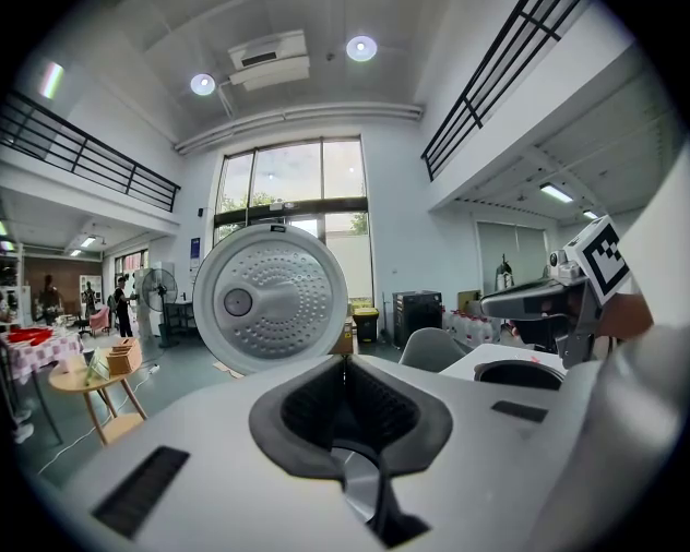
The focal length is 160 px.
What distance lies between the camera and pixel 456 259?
325.7 centimetres

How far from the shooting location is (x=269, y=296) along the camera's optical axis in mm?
282

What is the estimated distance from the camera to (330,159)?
11.784ft

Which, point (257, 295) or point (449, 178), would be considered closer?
point (257, 295)

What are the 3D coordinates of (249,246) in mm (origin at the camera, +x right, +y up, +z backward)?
(-170, 53, -270)

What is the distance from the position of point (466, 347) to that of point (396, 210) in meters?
2.916

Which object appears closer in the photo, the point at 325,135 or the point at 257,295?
the point at 257,295

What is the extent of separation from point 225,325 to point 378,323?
3116 millimetres

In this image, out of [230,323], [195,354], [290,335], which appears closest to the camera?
[230,323]

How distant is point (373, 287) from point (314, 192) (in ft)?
8.290

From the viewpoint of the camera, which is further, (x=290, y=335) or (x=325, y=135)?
(x=325, y=135)

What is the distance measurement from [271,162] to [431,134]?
3.937m

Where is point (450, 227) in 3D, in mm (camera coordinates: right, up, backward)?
(2338, 1077, -3264)

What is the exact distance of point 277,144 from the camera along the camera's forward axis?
11.809ft

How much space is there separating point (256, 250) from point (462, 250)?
410.7cm

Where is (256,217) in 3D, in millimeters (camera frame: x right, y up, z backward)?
(-2070, 1363, -3486)

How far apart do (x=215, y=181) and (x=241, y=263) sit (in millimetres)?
5057

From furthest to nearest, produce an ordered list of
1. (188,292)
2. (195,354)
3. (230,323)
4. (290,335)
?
(188,292) → (195,354) → (290,335) → (230,323)

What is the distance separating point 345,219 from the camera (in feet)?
11.757

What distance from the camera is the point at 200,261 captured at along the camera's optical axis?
10.361ft

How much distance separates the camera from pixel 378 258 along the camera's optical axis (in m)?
3.285

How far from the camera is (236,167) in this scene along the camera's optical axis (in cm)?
359.3

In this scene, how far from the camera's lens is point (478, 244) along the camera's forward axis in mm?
3236
